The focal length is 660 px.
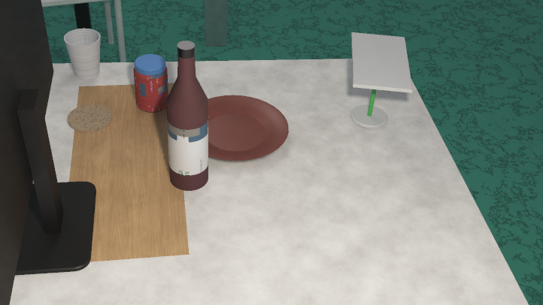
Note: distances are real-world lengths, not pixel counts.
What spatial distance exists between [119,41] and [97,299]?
1975mm

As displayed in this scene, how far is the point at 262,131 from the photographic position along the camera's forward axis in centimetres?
142.4

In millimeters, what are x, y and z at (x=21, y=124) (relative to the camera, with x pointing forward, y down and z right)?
(993, -43, -380)

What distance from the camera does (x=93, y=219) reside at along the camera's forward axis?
1.19 m

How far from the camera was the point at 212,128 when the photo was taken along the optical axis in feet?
4.67

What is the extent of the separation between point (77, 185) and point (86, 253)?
17.6 centimetres

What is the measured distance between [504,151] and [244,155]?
5.909 feet

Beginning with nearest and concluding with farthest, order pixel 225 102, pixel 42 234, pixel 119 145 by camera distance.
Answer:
pixel 42 234 → pixel 119 145 → pixel 225 102

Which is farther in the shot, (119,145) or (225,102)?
(225,102)

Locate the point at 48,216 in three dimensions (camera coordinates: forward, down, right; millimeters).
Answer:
(1122, 111, -384)

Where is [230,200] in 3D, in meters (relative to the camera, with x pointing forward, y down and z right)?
(1.258, 0.093, -0.079)

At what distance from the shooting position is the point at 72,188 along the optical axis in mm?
1242

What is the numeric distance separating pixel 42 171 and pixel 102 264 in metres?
0.19

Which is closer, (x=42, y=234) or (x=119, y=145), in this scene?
(x=42, y=234)

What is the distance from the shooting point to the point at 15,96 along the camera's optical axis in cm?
97.6

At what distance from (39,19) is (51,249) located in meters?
0.42

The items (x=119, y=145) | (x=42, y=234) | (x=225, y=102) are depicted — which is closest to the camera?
(x=42, y=234)

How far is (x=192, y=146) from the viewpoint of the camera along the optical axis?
120.2 centimetres

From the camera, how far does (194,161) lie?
1228 mm

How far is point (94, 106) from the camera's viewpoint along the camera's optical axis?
1.46m

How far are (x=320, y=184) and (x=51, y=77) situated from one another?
1.873ft

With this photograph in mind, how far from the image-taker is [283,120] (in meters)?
1.44
